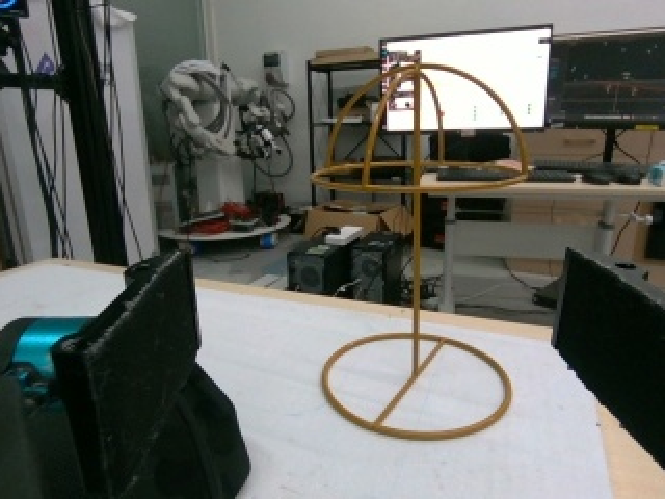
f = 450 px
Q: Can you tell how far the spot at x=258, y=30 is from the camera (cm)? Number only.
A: 335.1
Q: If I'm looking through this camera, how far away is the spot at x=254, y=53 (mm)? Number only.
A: 3423
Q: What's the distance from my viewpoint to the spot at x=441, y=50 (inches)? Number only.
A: 65.9
